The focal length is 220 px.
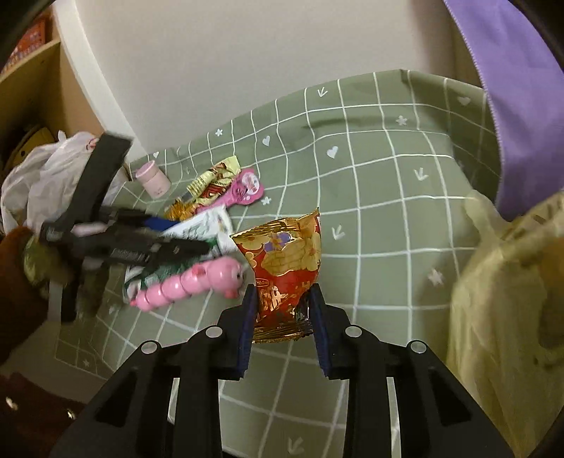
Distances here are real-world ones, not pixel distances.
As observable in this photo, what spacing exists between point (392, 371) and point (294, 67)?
1.086 feet

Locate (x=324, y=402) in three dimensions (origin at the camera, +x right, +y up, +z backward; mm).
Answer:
(31, -120, -123)

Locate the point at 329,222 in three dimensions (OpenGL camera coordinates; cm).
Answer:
(4.9, 1.6, -22.2)

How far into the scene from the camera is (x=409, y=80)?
17.2 centimetres

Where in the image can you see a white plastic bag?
(42, 176)

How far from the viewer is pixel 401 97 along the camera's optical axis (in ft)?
0.63

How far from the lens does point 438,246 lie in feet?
0.50

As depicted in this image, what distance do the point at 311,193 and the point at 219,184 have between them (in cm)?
13.4

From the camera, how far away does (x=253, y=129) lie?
0.980ft

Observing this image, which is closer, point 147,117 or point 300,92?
point 300,92

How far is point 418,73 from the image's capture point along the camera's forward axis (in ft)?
0.51

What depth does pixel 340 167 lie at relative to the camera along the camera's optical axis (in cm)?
22.8

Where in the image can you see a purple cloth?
(510, 87)

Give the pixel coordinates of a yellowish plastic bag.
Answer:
(500, 299)

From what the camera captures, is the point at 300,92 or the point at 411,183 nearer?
the point at 411,183

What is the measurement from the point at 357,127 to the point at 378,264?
0.16 m

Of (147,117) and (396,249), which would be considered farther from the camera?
(147,117)

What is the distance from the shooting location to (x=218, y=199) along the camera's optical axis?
284 mm

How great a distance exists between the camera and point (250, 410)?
0.425 ft

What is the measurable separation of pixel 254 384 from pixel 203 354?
0.11m
